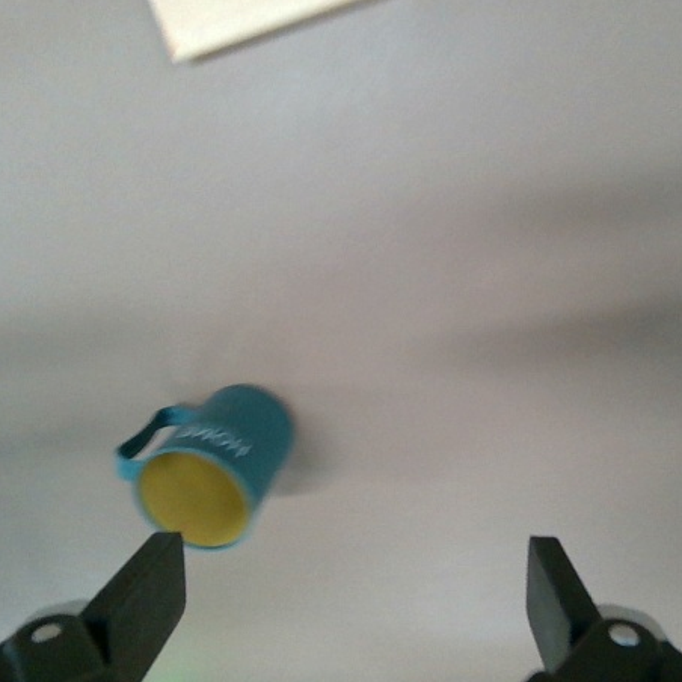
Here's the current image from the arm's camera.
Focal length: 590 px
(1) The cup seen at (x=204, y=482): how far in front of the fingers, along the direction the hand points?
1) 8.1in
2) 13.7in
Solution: 1
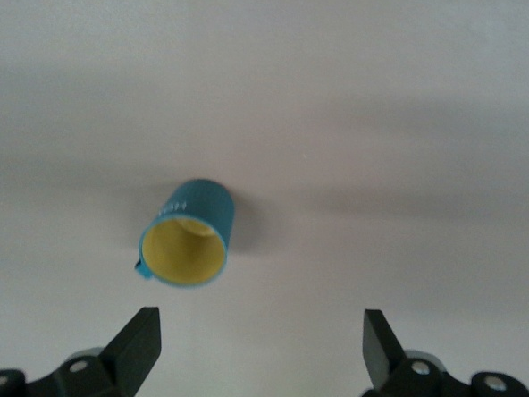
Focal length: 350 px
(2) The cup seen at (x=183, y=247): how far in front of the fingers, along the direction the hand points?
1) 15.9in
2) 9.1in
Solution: 2
